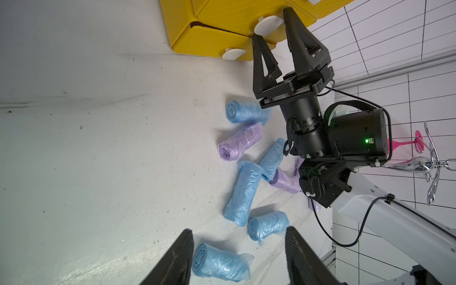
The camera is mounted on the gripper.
[INFO] the light blue crinkly plastic roll at [271, 223] horizontal side vs hand: Right
[INFO] lens-to-light blue crinkly plastic roll at [271, 223] distance: 346 millimetres
